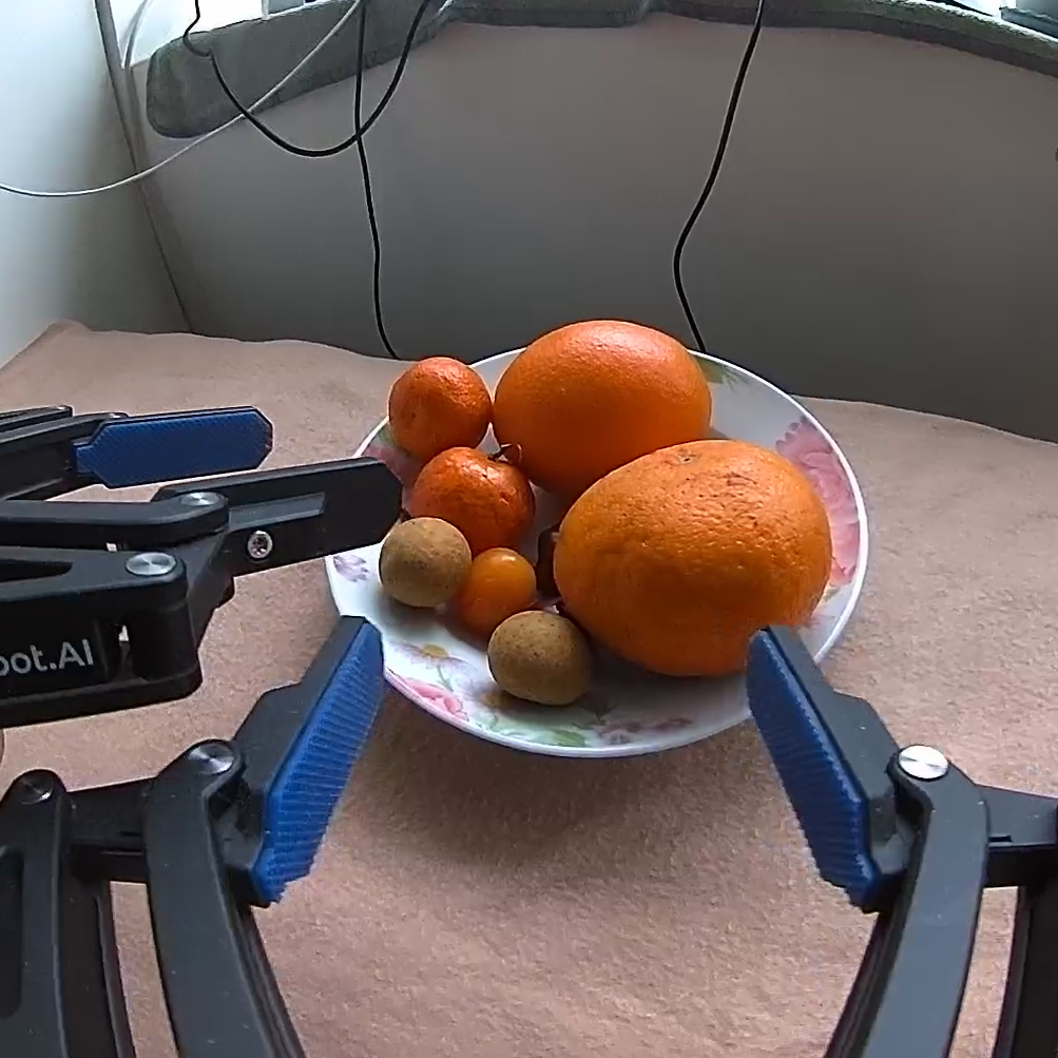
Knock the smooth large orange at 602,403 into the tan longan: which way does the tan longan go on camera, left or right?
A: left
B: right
A
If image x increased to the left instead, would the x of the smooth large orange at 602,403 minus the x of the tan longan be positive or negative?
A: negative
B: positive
A
